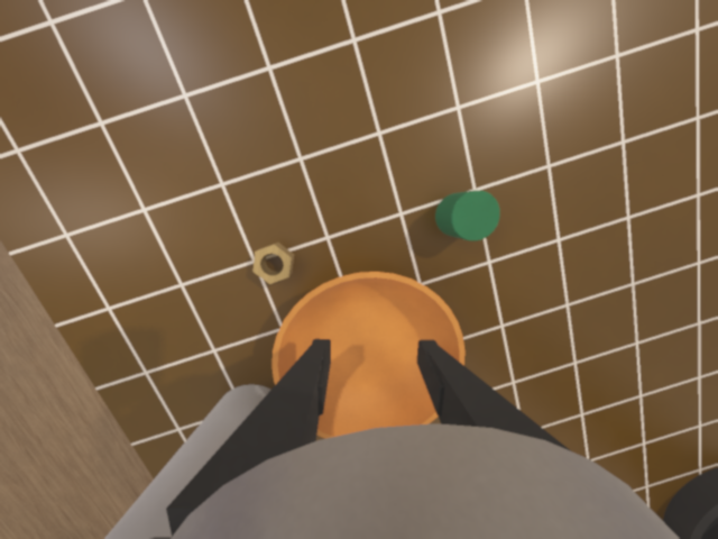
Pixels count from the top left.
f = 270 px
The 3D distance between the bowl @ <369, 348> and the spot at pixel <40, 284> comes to 19 cm.
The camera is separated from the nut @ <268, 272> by 15 cm.
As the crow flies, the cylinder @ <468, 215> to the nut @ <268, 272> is 11 cm.
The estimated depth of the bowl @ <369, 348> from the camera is 17 cm.
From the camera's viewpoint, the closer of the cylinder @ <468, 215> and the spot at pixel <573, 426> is the cylinder @ <468, 215>.
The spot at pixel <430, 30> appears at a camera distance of 13 cm.
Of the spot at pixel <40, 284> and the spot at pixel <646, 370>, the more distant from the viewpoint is the spot at pixel <646, 370>.
